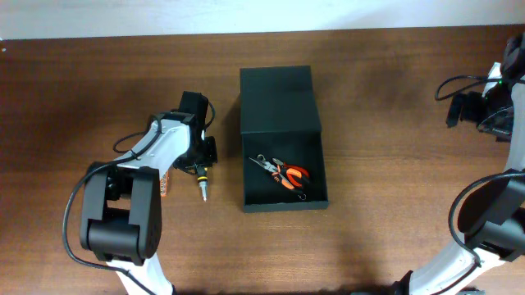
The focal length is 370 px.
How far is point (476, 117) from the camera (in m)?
0.715
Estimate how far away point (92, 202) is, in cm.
49.1
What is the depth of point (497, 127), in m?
0.702
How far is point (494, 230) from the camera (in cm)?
49.5
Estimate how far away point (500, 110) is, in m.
0.667
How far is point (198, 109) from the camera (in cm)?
78.2
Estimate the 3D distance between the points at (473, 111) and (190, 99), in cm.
55.6
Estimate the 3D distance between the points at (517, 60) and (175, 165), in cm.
66.9
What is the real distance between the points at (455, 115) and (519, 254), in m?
0.326
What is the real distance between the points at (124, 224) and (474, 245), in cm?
48.0
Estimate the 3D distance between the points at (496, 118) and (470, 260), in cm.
28.2
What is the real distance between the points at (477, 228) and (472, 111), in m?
0.305
